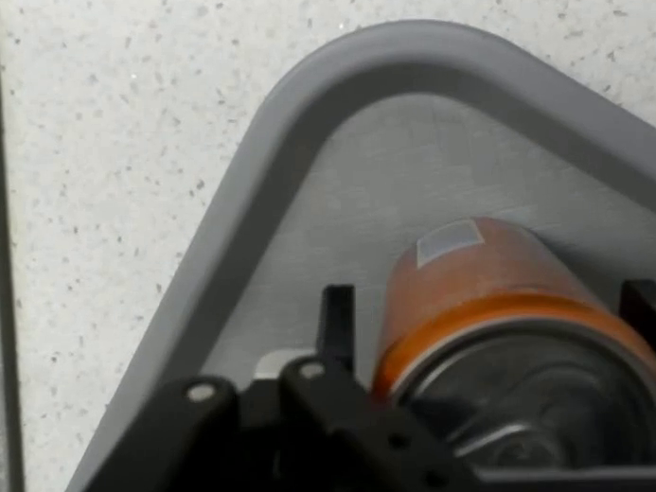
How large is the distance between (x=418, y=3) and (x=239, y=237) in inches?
3.40

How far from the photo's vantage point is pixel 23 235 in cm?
24.4

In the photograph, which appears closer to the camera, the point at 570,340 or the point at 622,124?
the point at 570,340

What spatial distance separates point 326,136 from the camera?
20.7 cm

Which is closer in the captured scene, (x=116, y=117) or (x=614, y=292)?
(x=614, y=292)

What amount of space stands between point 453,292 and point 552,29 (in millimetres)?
95

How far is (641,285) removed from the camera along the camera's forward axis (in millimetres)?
156

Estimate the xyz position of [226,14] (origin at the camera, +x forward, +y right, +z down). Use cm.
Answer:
(21.2, -3.0, -7.0)

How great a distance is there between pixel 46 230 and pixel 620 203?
0.185 meters

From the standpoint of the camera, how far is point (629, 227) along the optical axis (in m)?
0.195

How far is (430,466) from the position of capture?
9.0cm

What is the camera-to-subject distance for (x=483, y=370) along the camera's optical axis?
0.410ft

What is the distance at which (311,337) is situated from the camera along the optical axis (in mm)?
224

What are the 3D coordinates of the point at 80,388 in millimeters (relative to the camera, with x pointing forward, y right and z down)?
(252, -88, 51)

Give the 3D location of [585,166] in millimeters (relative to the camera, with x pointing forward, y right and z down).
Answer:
(192, 73, -22)

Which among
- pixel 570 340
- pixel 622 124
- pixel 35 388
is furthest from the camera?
pixel 35 388

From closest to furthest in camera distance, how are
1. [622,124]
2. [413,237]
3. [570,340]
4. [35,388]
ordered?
[570,340] < [622,124] < [413,237] < [35,388]

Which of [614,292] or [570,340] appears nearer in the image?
[570,340]

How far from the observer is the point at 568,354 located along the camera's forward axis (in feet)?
0.409

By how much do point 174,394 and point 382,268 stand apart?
109 millimetres

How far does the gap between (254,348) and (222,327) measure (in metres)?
0.012

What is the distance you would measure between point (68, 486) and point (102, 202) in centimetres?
10.9

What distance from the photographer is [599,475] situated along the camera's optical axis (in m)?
0.097
